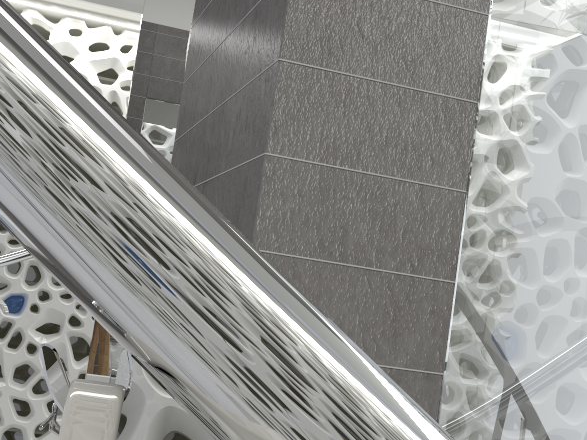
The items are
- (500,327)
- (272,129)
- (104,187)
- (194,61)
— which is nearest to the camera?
(104,187)

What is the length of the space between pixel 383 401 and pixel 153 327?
8cm

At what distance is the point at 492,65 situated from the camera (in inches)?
52.8

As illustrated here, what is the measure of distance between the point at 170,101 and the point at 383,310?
254cm

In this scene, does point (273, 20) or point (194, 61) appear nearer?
point (273, 20)

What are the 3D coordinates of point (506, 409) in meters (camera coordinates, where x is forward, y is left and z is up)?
(1.32, -0.31, -0.28)

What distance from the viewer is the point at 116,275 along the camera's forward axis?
0.29 metres

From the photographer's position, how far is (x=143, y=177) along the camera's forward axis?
0.30 metres

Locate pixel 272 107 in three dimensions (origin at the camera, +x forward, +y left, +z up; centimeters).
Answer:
(123, 3, 16)

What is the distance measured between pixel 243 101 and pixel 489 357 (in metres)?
0.54

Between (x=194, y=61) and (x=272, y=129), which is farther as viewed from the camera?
(x=194, y=61)

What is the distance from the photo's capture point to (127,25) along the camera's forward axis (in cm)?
582

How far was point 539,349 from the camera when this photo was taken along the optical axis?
1.34m

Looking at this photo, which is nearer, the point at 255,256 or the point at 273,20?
the point at 255,256

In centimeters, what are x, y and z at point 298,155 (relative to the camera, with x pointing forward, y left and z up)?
(123, -1, 9)

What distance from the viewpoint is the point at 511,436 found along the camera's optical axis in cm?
132

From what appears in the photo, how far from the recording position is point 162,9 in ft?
12.0

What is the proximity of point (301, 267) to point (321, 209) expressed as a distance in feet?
0.28

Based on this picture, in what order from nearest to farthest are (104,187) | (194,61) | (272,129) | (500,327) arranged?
1. (104,187)
2. (272,129)
3. (500,327)
4. (194,61)

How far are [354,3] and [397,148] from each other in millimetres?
214

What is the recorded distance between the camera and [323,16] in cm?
126

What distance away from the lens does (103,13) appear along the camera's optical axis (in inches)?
227

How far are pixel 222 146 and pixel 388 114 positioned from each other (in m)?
0.33
